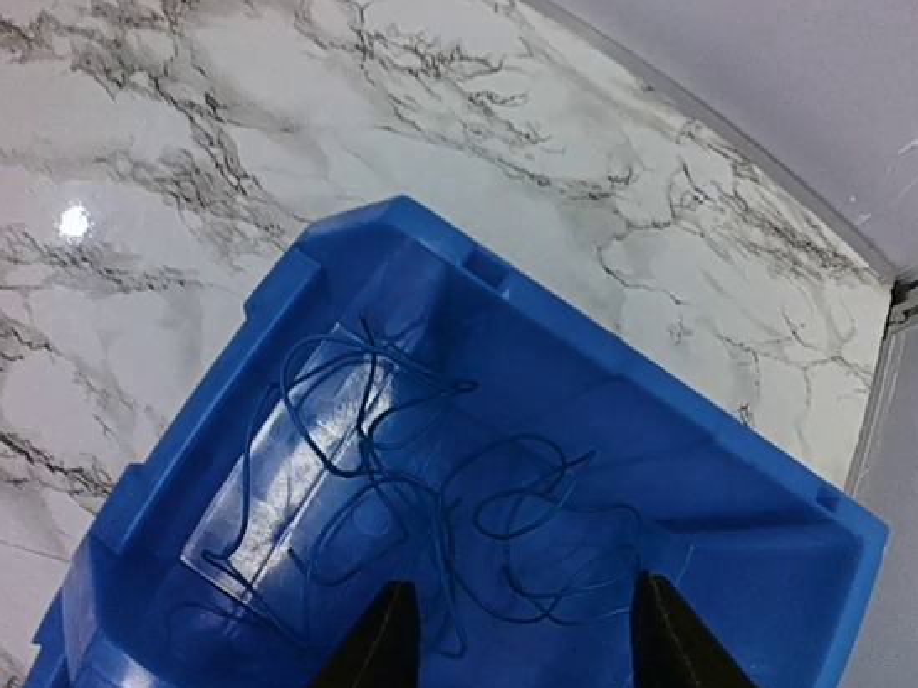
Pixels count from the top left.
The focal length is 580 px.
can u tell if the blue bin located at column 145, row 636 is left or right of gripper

Left, that's it.

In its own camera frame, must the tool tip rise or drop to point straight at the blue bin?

I'd say down.

